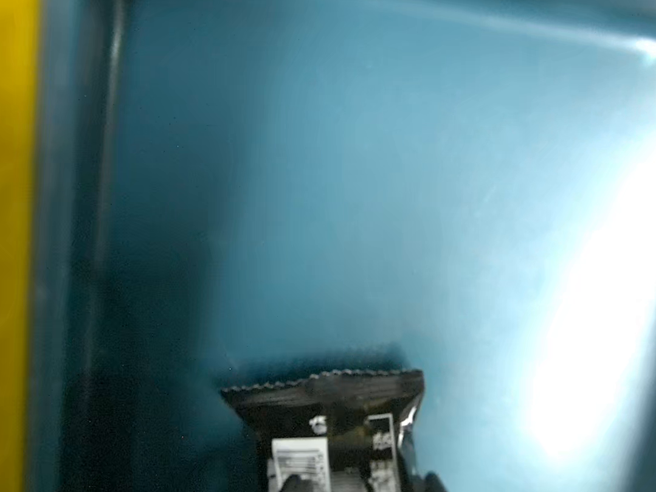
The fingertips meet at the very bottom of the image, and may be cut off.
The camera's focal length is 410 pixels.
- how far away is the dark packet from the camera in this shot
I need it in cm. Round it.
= 10
